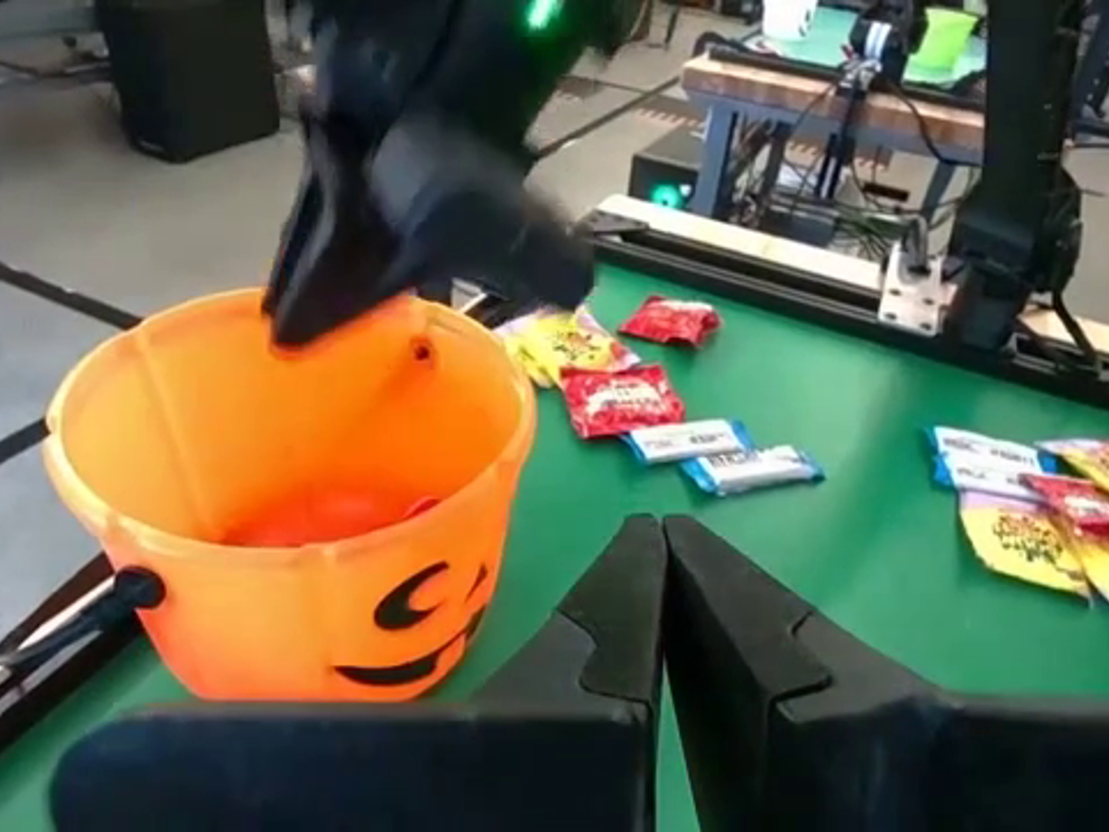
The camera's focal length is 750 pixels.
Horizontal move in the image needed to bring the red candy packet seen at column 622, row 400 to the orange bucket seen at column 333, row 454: left.
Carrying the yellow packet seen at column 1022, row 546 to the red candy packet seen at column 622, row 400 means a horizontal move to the left in the frame.
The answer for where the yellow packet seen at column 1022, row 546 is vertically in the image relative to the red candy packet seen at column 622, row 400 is down.
